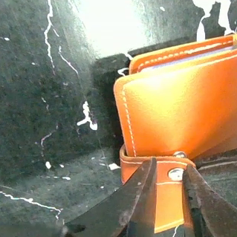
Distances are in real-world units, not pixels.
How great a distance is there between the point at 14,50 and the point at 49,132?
0.135 ft

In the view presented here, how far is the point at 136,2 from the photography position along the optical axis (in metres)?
0.142

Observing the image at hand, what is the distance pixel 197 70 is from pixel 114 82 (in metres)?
0.040

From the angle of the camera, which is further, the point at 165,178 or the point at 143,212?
the point at 165,178

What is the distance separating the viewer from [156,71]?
0.142 m

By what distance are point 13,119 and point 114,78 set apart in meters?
0.048

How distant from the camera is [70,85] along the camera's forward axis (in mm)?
151

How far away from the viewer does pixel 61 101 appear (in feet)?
0.503

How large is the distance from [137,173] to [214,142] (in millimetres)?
61

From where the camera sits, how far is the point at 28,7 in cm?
13.2

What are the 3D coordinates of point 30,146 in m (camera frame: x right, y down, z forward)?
(-0.040, 0.013, 0.160)

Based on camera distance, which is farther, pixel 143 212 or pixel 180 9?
pixel 180 9

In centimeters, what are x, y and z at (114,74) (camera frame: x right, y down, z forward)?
(-0.1, -2.1, 15.4)

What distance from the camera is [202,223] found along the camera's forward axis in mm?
75

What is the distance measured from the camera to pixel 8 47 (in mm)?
137

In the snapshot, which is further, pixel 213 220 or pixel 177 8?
pixel 177 8

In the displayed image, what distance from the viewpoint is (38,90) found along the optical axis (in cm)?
14.8

